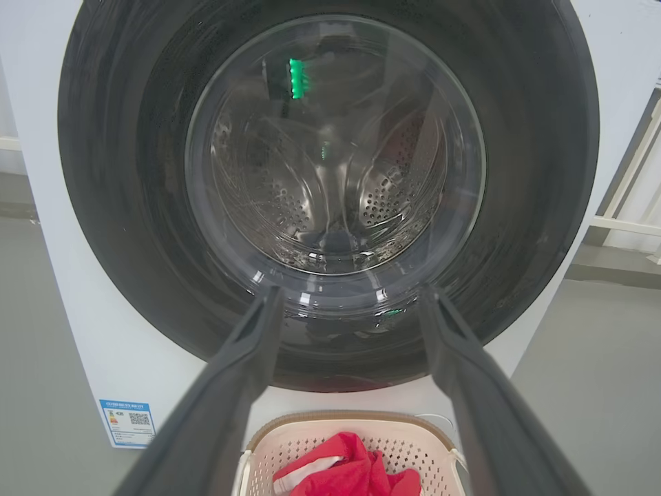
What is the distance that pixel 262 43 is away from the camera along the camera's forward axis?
303 mm

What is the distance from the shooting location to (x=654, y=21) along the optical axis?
24.7 centimetres

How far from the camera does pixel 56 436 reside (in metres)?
0.506

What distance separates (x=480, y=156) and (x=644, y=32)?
157mm

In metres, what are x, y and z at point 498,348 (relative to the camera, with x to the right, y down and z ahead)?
(0.222, 0.133, 0.422)

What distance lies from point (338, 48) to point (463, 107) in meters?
0.128

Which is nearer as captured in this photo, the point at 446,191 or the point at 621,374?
the point at 446,191

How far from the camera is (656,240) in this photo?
137.3cm

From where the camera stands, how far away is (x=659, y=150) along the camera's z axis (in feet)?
4.013

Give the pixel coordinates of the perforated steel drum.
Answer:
(330, 193)

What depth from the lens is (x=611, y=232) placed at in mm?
1383

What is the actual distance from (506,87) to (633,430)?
945 millimetres

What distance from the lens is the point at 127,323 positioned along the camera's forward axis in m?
0.413

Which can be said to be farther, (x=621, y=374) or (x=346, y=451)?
(x=621, y=374)

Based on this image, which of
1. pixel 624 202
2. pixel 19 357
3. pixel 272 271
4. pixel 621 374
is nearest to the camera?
pixel 272 271

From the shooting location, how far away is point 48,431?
50.9 centimetres

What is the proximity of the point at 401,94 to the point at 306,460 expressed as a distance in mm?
491

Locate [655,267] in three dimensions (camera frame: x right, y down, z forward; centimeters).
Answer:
(142.3, 8.3, 134.2)
